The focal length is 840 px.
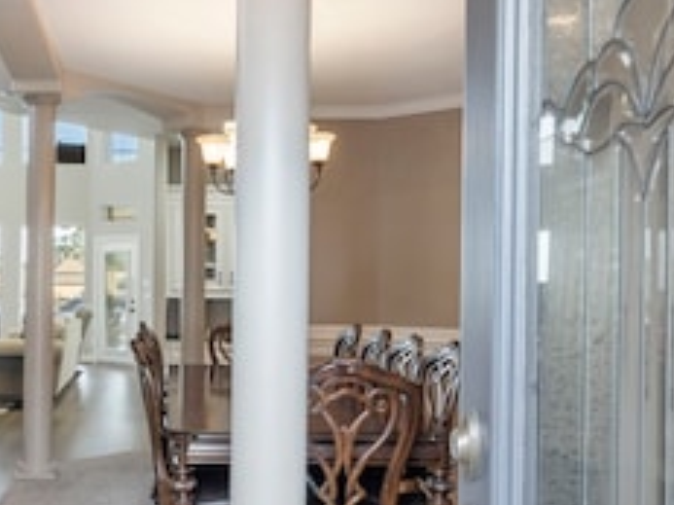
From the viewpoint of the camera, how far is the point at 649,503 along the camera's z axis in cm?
96

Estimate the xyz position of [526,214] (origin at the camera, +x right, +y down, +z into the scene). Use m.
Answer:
(0.23, -0.05, 1.16)

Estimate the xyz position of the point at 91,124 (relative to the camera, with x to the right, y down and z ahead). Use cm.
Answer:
(-220, -114, 723)

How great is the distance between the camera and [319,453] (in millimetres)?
2774

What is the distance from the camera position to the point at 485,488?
116 cm

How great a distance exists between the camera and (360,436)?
2.83 metres

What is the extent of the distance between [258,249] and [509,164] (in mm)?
987

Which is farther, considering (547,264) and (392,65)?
(392,65)

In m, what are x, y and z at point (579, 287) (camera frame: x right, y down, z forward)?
(0.28, 0.05, 1.10)

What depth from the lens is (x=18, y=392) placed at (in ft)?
26.5

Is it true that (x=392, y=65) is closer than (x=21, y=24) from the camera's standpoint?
No

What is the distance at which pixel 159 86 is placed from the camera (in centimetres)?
570

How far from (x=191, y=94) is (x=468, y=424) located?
5130 millimetres

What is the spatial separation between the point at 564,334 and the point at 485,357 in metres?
0.11

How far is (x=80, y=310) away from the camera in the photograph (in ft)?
37.5

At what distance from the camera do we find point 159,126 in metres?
6.90

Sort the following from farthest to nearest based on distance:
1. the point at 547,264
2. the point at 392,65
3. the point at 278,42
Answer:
1. the point at 392,65
2. the point at 278,42
3. the point at 547,264

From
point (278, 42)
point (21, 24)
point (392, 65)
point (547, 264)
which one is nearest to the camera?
point (547, 264)

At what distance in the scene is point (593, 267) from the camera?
42.4 inches

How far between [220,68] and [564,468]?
14.8 feet

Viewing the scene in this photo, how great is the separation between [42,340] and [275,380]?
3587mm

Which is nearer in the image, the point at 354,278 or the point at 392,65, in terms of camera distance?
the point at 392,65

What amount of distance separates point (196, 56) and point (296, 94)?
10.2ft
